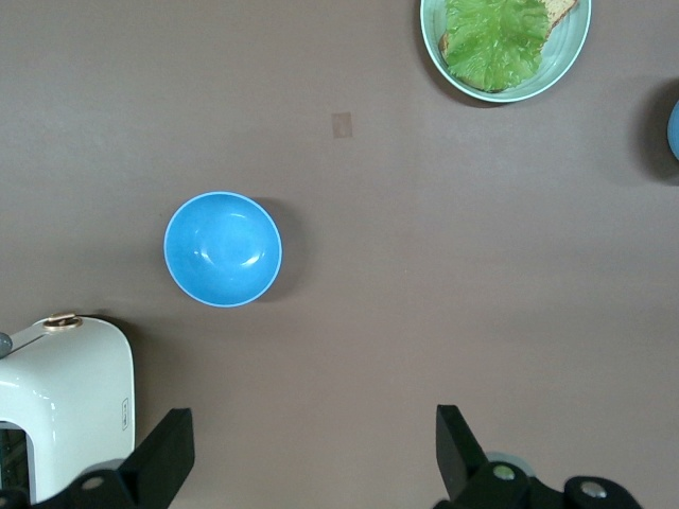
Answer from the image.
Where in the image can you see a blue bowl?
(224, 249)
Give me the range from the camera to pixel (192, 204).
0.470 m
Estimate how far from the lens pixel (318, 235) is.
0.528 m
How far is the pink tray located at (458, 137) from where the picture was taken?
No pink tray in view
